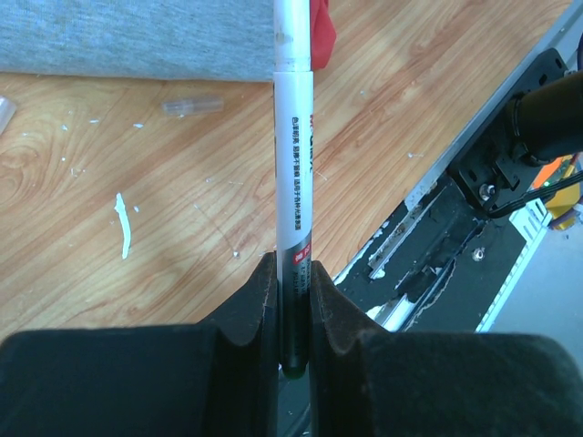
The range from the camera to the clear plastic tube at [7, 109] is 16.4 cm.
